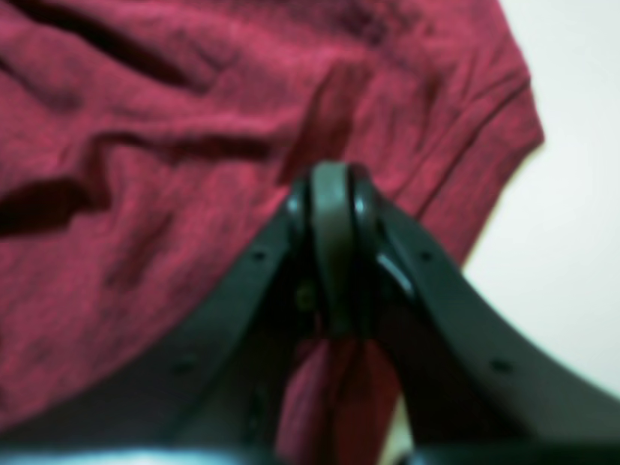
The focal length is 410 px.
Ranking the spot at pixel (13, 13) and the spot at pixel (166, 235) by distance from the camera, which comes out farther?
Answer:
The spot at pixel (13, 13).
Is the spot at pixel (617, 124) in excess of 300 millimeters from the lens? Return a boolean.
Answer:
False
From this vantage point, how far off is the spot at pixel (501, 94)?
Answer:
Around 130 millimeters.
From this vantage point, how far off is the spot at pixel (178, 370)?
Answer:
Around 59 millimeters.
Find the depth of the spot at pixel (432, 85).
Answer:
Around 141 millimeters.
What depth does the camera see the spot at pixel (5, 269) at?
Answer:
Around 145 millimeters.
